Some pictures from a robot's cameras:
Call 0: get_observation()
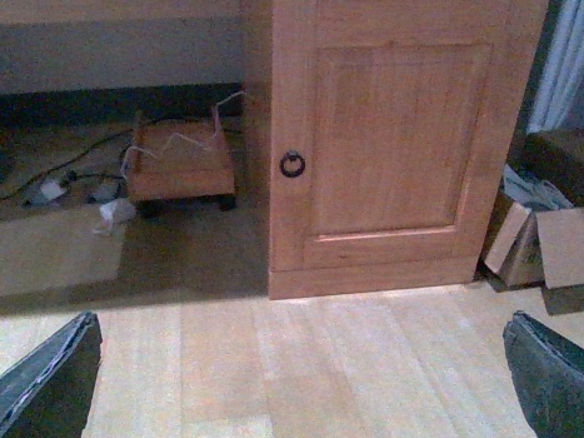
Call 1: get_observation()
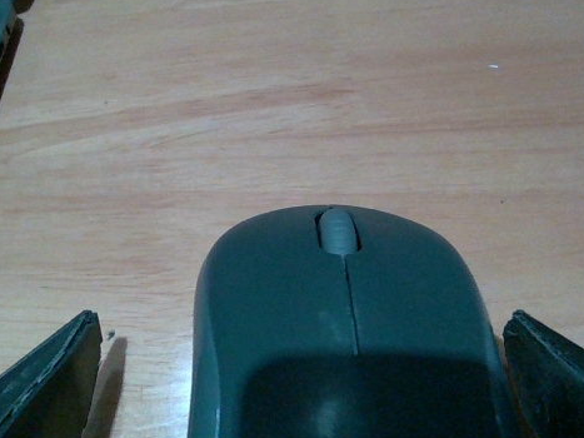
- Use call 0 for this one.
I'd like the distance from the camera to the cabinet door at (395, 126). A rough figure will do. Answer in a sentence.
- I'd say 0.81 m.
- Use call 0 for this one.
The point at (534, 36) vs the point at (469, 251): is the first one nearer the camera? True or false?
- True
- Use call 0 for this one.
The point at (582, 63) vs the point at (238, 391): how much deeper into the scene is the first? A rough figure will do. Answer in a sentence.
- The point at (582, 63) sits 0.42 m further back.
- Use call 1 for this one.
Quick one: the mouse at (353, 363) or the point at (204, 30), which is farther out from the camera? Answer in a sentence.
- The point at (204, 30) is deeper.
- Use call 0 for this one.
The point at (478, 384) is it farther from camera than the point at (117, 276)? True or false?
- False
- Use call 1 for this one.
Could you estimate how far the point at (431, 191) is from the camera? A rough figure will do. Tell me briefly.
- Close to 0.15 m.
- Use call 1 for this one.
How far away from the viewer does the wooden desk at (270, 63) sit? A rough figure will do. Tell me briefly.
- About 0.18 m.
